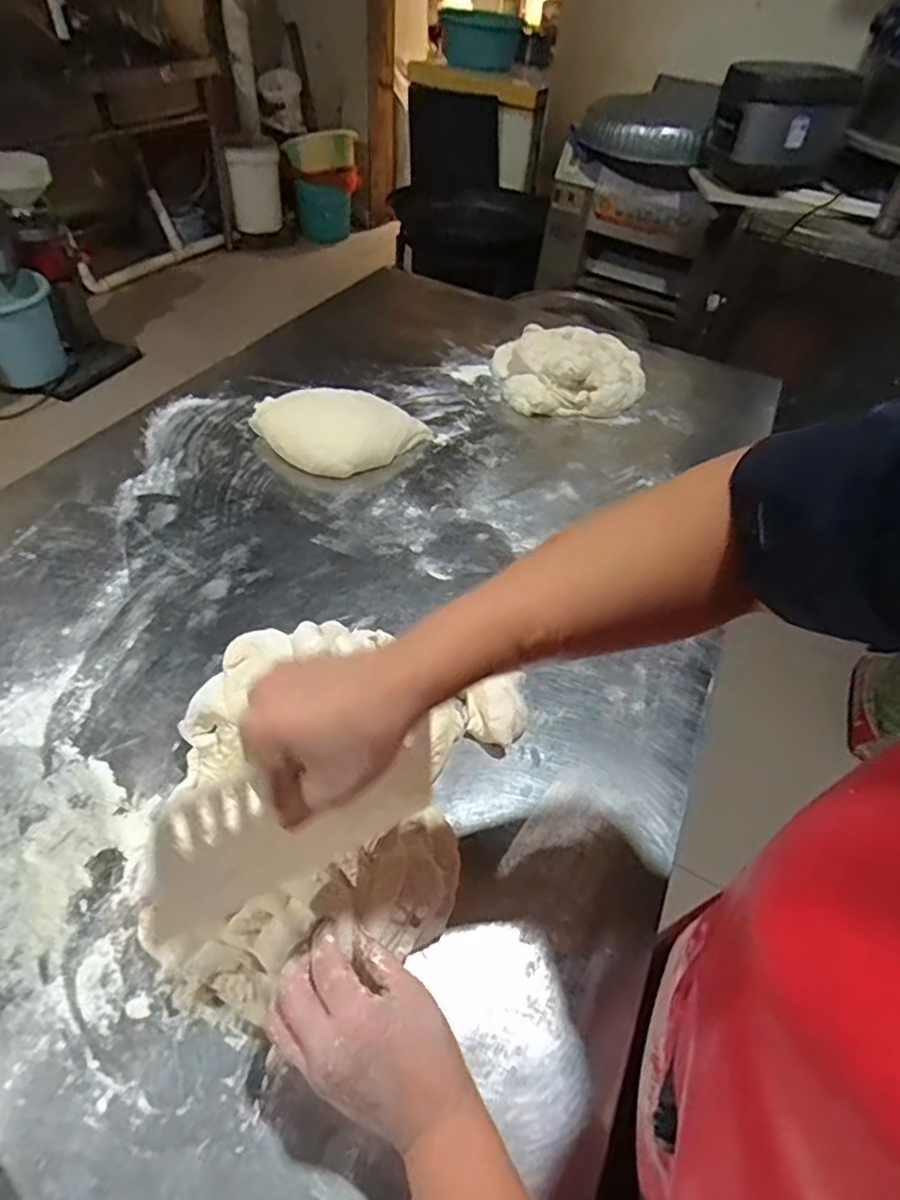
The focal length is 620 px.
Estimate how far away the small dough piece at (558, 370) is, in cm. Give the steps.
Edge pixels: (490, 369), (644, 373)
Real size ≈ 22.4 cm
Size in the image = √((644 - 490)² + (373 - 369)²) = 154 px
Depth = focal length × real size / size in the image = 620 × 22.4 / 154 = 90.2 cm
